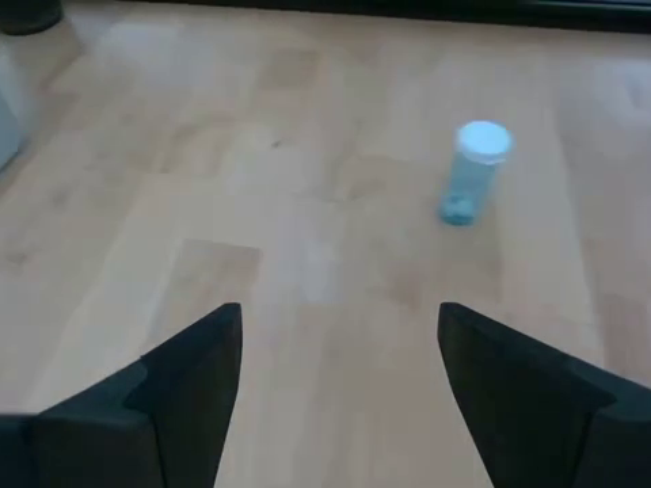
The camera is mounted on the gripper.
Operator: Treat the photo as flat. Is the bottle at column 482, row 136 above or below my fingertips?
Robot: Above
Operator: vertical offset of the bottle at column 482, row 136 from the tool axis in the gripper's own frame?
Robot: 32 millimeters up
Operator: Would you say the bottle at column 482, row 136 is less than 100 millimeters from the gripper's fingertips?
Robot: No
